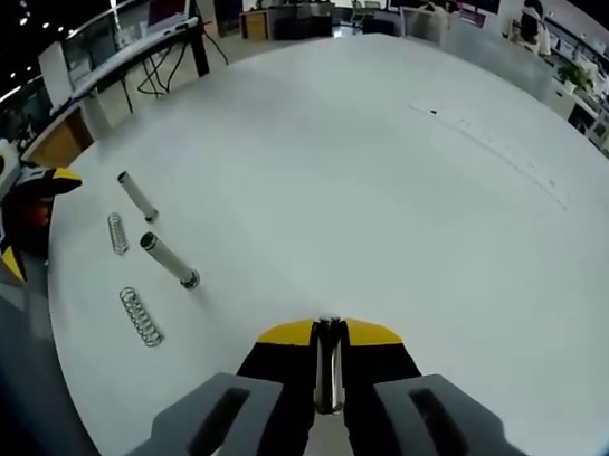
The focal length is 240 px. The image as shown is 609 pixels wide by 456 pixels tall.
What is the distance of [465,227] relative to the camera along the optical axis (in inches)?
6.94

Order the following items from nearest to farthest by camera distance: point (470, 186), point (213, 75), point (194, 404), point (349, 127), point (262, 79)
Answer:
point (194, 404) < point (470, 186) < point (349, 127) < point (262, 79) < point (213, 75)

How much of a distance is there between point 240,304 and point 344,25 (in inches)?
211.10

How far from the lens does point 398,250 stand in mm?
170

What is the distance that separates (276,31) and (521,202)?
487.2 cm

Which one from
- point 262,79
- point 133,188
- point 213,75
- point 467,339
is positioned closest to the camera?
point 467,339

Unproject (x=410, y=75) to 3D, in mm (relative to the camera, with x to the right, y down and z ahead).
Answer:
(227, -334, 402)

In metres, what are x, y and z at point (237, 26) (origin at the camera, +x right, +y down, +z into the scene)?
(-1.544, -4.271, 3.551)

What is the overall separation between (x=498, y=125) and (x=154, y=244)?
504 millimetres

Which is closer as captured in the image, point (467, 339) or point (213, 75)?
point (467, 339)

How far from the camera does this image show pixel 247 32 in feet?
11.25

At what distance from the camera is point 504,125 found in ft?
0.95

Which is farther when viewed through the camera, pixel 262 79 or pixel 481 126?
pixel 262 79

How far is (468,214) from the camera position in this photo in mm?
185

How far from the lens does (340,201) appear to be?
0.20 m

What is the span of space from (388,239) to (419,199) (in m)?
0.06

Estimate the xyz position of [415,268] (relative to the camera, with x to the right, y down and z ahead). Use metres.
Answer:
(0.081, 0.031, 0.160)

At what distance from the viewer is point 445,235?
0.17 metres

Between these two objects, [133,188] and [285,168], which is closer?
[133,188]

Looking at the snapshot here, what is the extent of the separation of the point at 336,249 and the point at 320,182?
72 millimetres

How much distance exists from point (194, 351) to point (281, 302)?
7.3cm

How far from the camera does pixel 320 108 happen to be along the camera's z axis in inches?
11.88

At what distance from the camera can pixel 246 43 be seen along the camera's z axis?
132.88 inches
